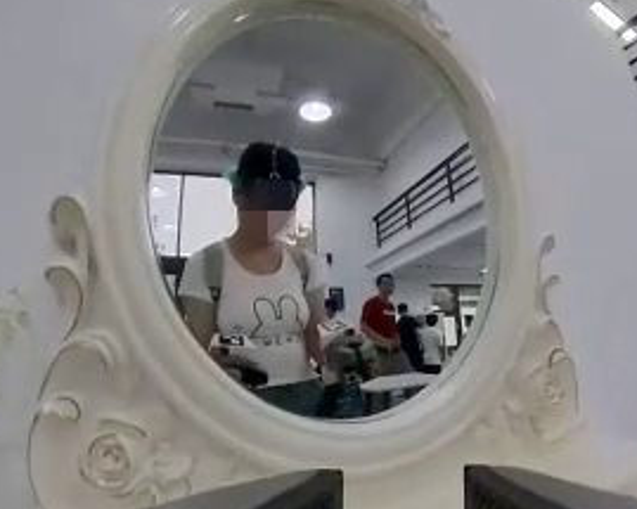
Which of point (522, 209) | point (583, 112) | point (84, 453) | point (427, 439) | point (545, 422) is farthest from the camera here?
point (583, 112)

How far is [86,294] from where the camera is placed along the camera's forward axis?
30.8cm

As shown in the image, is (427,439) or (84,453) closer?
(84,453)

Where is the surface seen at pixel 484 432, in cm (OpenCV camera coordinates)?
(19.9, 22.2, 37.6)

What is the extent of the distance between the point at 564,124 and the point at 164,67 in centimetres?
69.6

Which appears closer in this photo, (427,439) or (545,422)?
(427,439)

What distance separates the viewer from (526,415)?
391mm

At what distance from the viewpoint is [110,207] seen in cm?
33.0

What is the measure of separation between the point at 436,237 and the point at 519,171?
0.172m

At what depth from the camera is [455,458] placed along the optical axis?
36.0 centimetres

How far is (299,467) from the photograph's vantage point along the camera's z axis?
31.2 centimetres

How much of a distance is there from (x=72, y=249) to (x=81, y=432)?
159mm

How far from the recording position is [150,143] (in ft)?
1.230

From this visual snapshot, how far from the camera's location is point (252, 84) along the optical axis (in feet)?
1.534

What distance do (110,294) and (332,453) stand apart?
25.3 centimetres

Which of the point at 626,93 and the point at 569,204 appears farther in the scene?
the point at 626,93

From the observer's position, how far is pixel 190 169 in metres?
0.412

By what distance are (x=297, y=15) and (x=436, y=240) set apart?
392 millimetres

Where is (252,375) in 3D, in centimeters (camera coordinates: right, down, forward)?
(-7.0, 12.2, 35.8)

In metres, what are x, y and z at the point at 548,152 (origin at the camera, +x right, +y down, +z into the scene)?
(0.399, -0.192, 0.542)

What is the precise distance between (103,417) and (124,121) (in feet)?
0.930

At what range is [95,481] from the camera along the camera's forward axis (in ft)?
0.868

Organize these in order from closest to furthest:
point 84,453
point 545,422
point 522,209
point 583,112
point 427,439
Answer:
point 84,453
point 427,439
point 545,422
point 522,209
point 583,112
